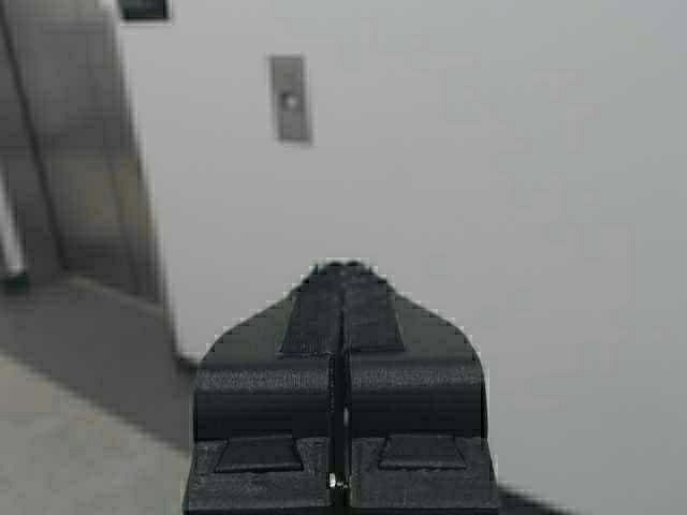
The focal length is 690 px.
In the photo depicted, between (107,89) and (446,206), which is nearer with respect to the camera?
(446,206)

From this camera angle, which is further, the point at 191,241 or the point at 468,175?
the point at 191,241

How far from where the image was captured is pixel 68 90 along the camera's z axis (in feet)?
8.43

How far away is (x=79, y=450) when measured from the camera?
1949mm

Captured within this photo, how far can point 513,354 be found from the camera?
4.757 feet

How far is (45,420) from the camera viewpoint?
82.25 inches

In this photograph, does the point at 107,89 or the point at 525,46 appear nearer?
the point at 525,46

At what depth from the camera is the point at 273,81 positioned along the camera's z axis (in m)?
1.60

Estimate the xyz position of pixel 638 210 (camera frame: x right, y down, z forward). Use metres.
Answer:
(0.461, -0.051, 1.193)

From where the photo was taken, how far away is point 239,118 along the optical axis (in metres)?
1.71

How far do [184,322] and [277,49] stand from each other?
38.46 inches

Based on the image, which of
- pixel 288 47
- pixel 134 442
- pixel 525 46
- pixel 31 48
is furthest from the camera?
pixel 31 48

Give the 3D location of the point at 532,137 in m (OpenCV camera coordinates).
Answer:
(0.297, -0.187, 1.266)

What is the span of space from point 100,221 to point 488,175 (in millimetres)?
1902

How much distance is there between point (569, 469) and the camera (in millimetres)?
1463

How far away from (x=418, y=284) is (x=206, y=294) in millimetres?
764

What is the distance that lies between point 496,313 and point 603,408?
0.911 ft

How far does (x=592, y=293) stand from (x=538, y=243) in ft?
0.45

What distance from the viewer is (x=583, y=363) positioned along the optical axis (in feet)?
4.45

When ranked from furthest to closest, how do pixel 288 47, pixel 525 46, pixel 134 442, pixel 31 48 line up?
pixel 31 48 > pixel 134 442 > pixel 288 47 > pixel 525 46

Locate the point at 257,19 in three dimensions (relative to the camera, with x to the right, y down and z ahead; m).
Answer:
(-0.254, -0.498, 1.565)

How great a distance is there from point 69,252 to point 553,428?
2.30 m

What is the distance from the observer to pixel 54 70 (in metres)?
2.58
